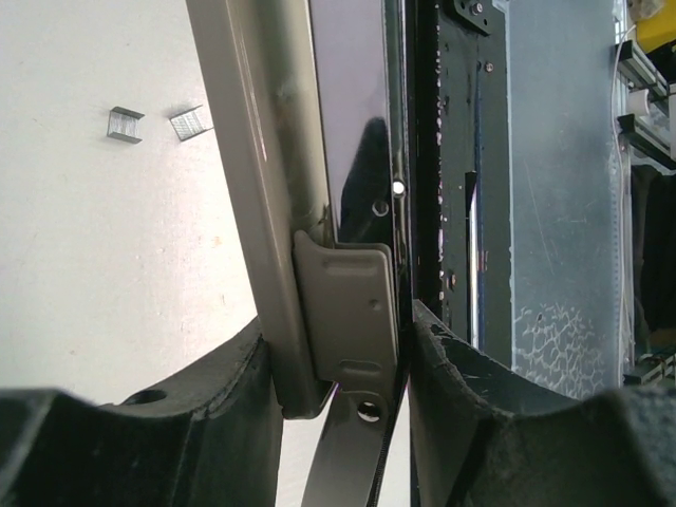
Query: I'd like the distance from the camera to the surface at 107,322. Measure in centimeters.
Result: The surface at 107,322 sits 20.8 centimeters from the camera.
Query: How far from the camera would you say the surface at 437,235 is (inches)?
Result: The camera sees the surface at 437,235 at a depth of 15.1 inches.
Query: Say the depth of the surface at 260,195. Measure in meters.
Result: From the lens, the surface at 260,195 is about 0.092 meters away.
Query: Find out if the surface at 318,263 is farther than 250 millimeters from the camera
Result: no
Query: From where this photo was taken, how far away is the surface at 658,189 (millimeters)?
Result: The surface at 658,189 sits 983 millimeters from the camera.
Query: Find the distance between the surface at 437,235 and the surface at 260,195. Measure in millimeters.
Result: The segment joining the surface at 437,235 and the surface at 260,195 has a length of 307 millimeters.
